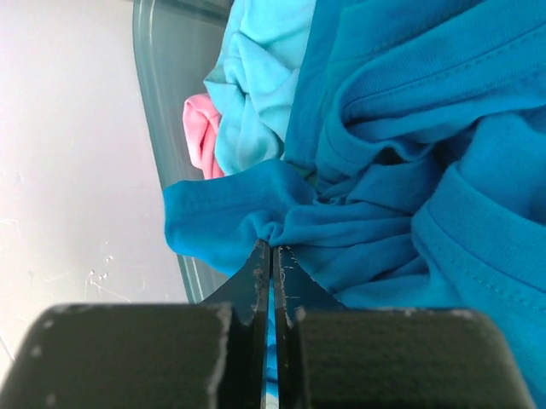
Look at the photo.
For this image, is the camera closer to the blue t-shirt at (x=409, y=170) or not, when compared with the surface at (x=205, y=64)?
yes
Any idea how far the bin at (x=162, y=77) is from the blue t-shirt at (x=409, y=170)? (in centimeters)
Just about 21.4 cm.
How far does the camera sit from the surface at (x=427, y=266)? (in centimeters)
The depth is 11.1 cm.
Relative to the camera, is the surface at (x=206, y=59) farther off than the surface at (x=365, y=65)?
yes
